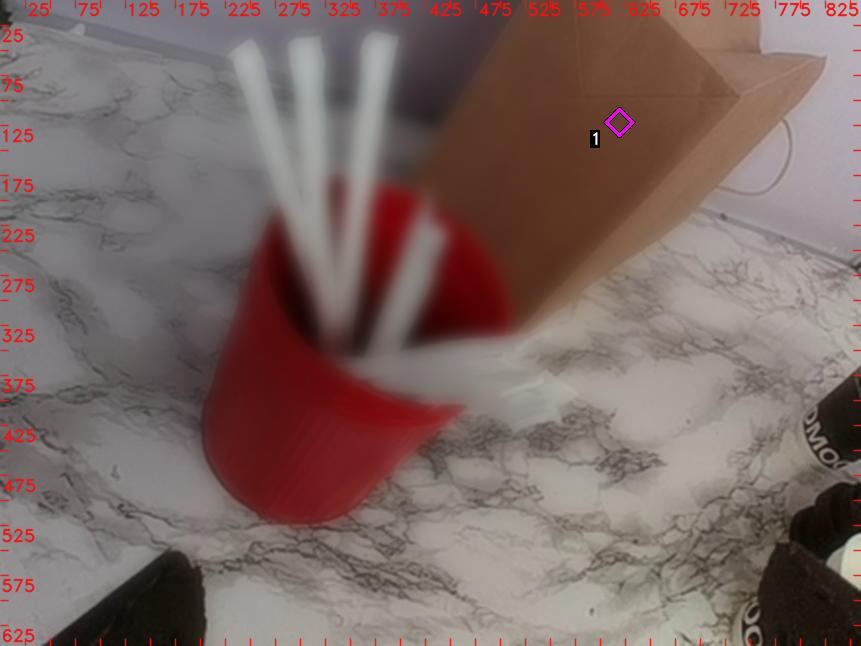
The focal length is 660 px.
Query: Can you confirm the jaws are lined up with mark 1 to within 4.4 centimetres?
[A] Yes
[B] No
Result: B
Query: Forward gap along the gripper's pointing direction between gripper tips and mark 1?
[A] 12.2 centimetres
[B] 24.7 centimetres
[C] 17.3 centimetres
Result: B
